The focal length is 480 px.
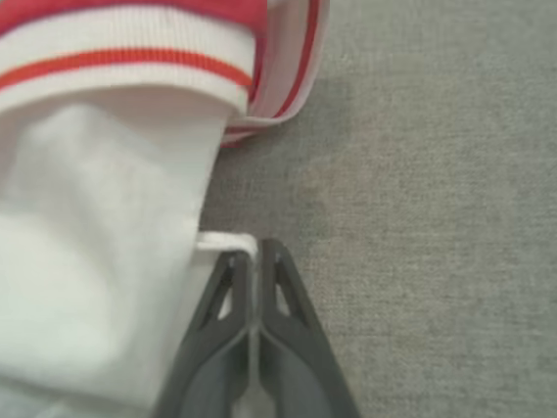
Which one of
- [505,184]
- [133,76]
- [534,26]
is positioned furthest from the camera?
[534,26]

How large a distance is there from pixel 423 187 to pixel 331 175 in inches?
1.08

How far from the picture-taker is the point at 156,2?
0.300 ft

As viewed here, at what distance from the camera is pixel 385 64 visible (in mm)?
189

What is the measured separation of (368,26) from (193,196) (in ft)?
0.480

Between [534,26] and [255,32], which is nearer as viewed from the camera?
[255,32]

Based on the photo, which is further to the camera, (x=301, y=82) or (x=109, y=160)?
(x=301, y=82)

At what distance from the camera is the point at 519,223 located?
0.132m

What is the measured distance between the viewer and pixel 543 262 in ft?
0.405

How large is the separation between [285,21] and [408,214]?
0.064 metres

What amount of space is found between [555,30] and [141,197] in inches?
6.71

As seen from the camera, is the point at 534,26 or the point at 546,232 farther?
the point at 534,26

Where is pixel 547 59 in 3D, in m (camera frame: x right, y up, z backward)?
(0.093, 0.052, -0.175)

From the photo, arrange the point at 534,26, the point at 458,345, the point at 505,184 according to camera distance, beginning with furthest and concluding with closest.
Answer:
the point at 534,26 → the point at 505,184 → the point at 458,345

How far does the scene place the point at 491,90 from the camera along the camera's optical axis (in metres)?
0.169

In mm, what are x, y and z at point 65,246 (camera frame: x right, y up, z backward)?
(-45, -8, -98)

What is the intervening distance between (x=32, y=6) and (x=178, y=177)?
4.4 centimetres

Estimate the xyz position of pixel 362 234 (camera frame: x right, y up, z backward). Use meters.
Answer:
(0.023, -0.007, -0.138)

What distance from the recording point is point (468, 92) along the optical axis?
17.0 cm

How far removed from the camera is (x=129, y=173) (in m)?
0.095

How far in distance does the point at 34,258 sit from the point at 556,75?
0.169 metres

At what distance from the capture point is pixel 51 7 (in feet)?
0.298

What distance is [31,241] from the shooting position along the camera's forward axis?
10.0 cm
